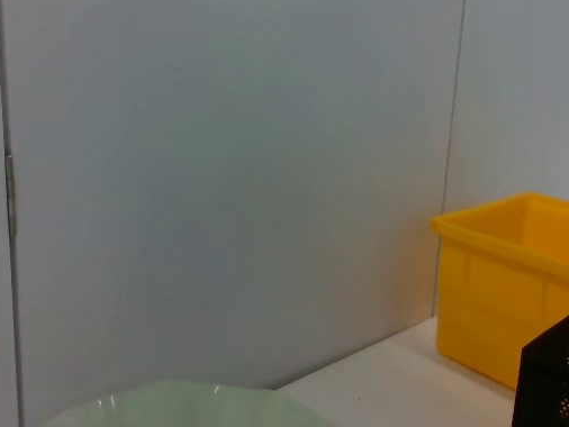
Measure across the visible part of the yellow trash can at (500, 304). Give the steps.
Real size: about 15.0 cm
Opposite edges: (500, 201), (500, 381)
Size in the image = 381 - 201 = 180 px
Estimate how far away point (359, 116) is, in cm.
52.5
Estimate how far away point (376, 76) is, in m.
0.528
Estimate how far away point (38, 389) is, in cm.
40.6
